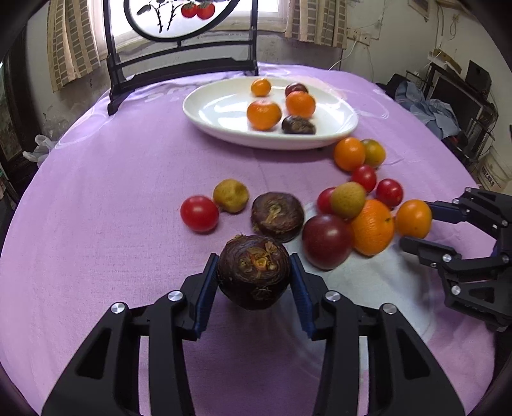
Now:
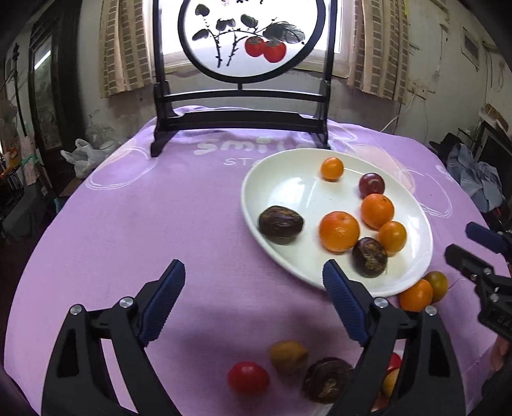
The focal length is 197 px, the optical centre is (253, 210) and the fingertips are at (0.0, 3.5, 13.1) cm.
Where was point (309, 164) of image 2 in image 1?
[241, 87]
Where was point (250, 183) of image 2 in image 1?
[190, 100]
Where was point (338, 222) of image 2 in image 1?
[258, 105]
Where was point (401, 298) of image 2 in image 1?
[335, 153]
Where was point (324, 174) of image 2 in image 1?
[254, 92]
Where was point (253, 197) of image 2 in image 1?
[193, 108]
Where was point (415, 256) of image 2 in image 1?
[341, 124]
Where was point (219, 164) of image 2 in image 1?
[166, 101]
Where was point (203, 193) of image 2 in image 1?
[155, 120]
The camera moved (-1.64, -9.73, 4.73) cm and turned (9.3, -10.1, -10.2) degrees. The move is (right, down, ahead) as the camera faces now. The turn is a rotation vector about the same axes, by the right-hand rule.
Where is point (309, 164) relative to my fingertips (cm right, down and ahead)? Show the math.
Match in image 1: (241, 87)
Lens distortion: too large to triangulate
Depth ≈ 30.0 cm
Right of the camera ≈ 9.0 cm
Down from the camera ≈ -7.4 cm
From the fingertips = (right, down, depth) - fingertips = (9.0, -7.4, 30.0) - (0.0, 3.5, 13.1) = (9.0, -10.9, 16.9) cm
Between the fingers? no
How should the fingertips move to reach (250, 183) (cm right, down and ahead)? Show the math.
Match in image 1: (190, 100)
Lens distortion: too large to triangulate
Depth ≈ 23.5 cm
Right of the camera = (x - centre x) · depth / focal length = (250 - 253) · 23.5 / 197 = -0.4 cm
Down from the camera = (y - centre y) · depth / focal length = (183 - 210) · 23.5 / 197 = -3.2 cm
From the fingertips = (right, down, depth) - fingertips = (-0.4, -3.2, 23.5) - (0.0, 3.5, 13.1) = (-0.4, -6.7, 10.4) cm
Between the fingers? no
